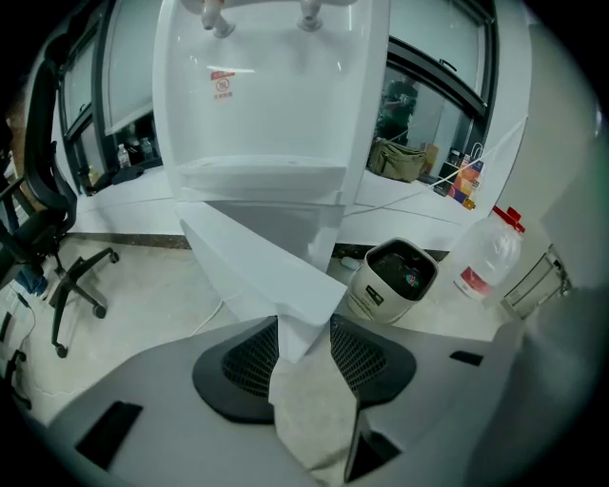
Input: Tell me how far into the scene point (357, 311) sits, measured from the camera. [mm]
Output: 454mm
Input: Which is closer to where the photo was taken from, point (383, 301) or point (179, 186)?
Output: point (179, 186)
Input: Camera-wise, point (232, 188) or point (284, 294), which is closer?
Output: point (284, 294)
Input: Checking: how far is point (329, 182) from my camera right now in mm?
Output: 182mm
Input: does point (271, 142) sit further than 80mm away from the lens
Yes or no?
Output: yes
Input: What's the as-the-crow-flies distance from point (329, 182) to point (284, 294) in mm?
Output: 152mm
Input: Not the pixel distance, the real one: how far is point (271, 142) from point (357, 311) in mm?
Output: 525mm
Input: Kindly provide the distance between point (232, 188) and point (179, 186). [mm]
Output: 97mm
